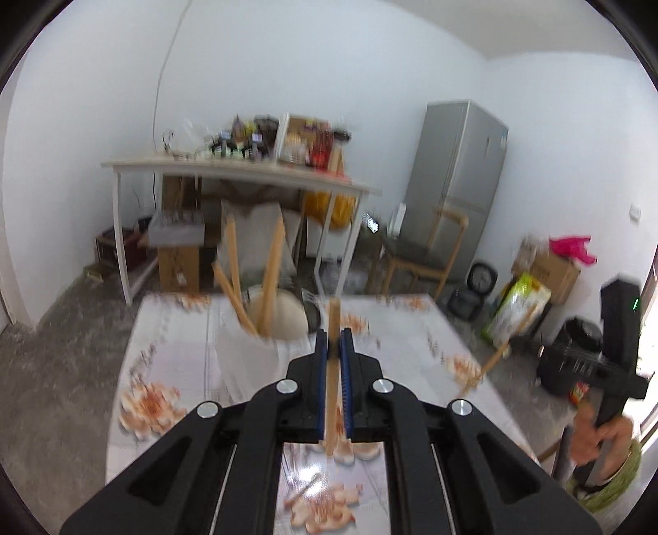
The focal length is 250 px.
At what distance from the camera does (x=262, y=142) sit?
3.942 ft

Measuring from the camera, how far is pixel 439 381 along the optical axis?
0.436 m

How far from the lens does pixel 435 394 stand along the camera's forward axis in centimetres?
40.4

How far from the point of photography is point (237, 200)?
1728 millimetres

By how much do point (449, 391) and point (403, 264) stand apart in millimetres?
907

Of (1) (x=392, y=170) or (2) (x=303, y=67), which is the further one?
(1) (x=392, y=170)

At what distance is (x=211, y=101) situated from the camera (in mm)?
1606

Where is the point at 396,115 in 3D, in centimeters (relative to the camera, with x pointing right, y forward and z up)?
(62.8, 197.2, 152.3)

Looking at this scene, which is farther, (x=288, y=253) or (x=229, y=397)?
(x=288, y=253)

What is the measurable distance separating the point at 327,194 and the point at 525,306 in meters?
1.681

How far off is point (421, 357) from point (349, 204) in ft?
5.305

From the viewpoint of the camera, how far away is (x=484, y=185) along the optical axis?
181.4 cm

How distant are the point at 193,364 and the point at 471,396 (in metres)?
0.514

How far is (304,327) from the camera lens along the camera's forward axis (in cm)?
25.6

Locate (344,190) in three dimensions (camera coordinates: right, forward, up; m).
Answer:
(0.058, 0.973, 0.347)

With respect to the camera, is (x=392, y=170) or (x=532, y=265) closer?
(x=532, y=265)

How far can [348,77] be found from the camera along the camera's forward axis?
1.735 meters

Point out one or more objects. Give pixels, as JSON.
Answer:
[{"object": "pale wooden chopstick", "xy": [332, 350]}]
